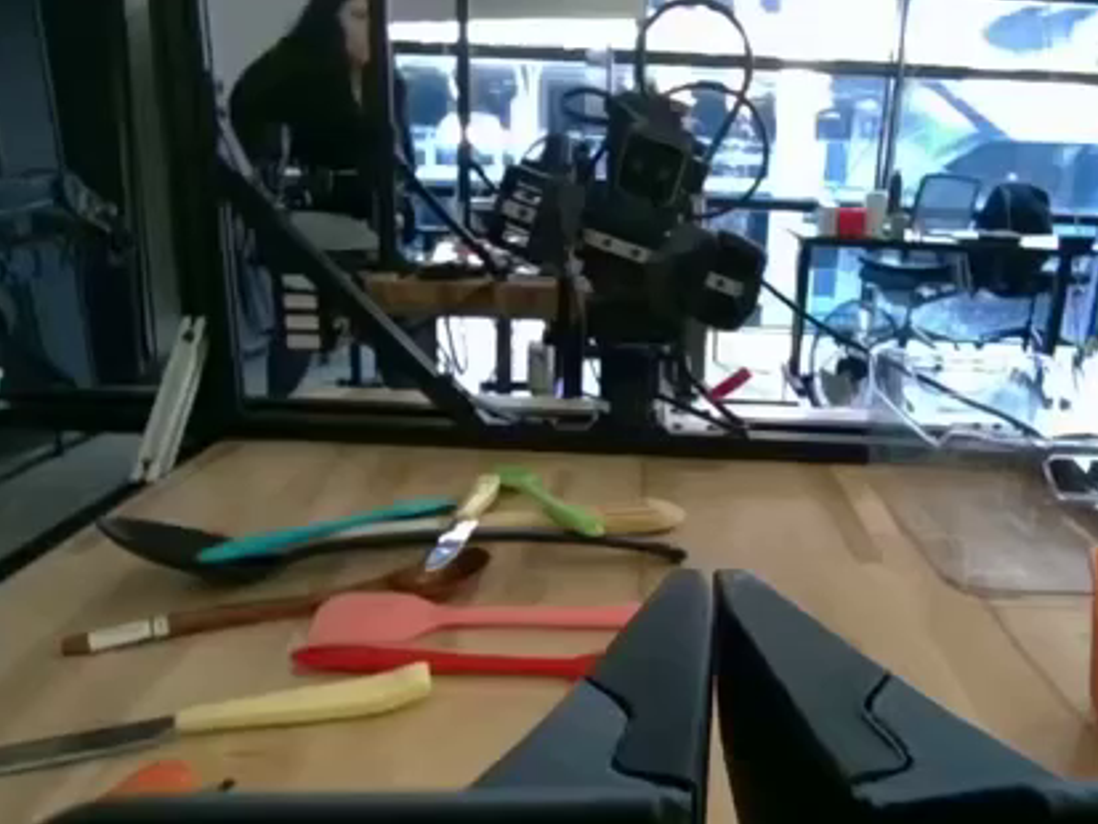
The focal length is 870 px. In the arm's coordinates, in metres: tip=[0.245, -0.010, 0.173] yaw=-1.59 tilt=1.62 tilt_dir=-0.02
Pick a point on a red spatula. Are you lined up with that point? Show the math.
Red spatula: pixel (368, 620)
Going straight down, the gripper lands: below the image
Gap right in the image ~ -0.158 m
Gap up in the image ~ 0.320 m
Image right, in the arm's axes = (cos(yaw), sin(yaw)) = (cos(-1.59), sin(-1.59)) = (-0.019, -1.000)
Image up, in the arm's axes = (-sin(yaw), cos(yaw)) = (1.000, -0.019)
Move = gap right * image right + gap up * image up = -0.158 * (-0.019, -1.000) + 0.320 * (1.000, -0.019) = (0.323, 0.152) m
New position = tip + move = (0.245, -0.010) + (0.323, 0.152) = (0.568, 0.142) m
Distance to move = sqrt(0.323**2 + 0.152**2) = 0.357 m
Lined up (within 0.02 m)? 0.357 >= 0.02, so no
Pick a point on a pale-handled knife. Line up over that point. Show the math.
Pale-handled knife: pixel (362, 697)
Going straight down, the gripper lands: below the image
Gap right in the image ~ -0.138 m
Gap up in the image ~ 0.245 m
Image right, in the arm's axes = (cos(yaw), sin(yaw)) = (cos(-1.59), sin(-1.59)) = (-0.019, -1.000)
Image up, in the arm's axes = (-sin(yaw), cos(yaw)) = (1.000, -0.019)
Move = gap right * image right + gap up * image up = -0.138 * (-0.019, -1.000) + 0.245 * (1.000, -0.019) = (0.248, 0.133) m
New position = tip + move = (0.245, -0.010) + (0.248, 0.133) = (0.493, 0.123) m
Distance to move = sqrt(0.248**2 + 0.133**2) = 0.281 m
Already lined up (within 0.02 m)? 0.281 >= 0.02, so no
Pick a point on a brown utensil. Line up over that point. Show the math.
Brown utensil: pixel (432, 583)
Going straight down, the gripper lands: below the image
Gap right in the image ~ -0.134 m
Gap up in the image ~ 0.363 m
Image right, in the arm's axes = (cos(yaw), sin(yaw)) = (cos(-1.59), sin(-1.59)) = (-0.019, -1.000)
Image up, in the arm's axes = (-sin(yaw), cos(yaw)) = (1.000, -0.019)
Move = gap right * image right + gap up * image up = -0.134 * (-0.019, -1.000) + 0.363 * (1.000, -0.019) = (0.366, 0.127) m
New position = tip + move = (0.245, -0.010) + (0.366, 0.127) = (0.611, 0.117) m
Distance to move = sqrt(0.366**2 + 0.127**2) = 0.387 m
Already lined up (within 0.02 m)? 0.387 >= 0.02, so no
